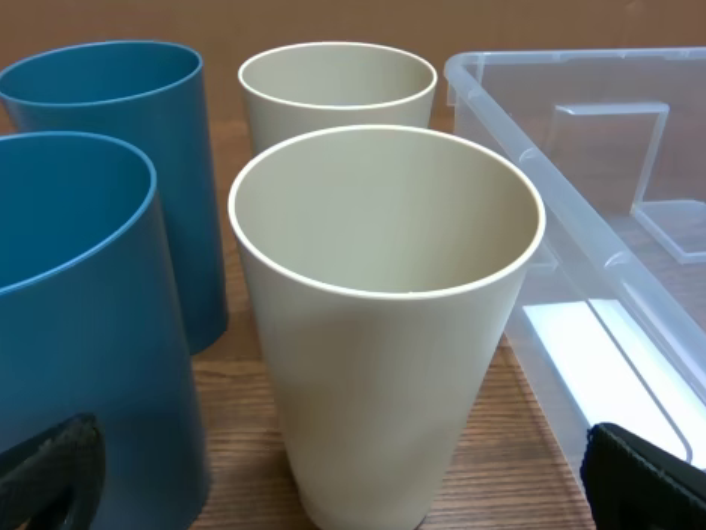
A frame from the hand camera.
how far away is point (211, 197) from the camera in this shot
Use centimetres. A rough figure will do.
Around 27cm

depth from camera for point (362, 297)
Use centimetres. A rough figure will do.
Around 11cm

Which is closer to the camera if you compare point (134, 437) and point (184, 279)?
Point (134, 437)

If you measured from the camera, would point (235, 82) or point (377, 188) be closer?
Point (377, 188)

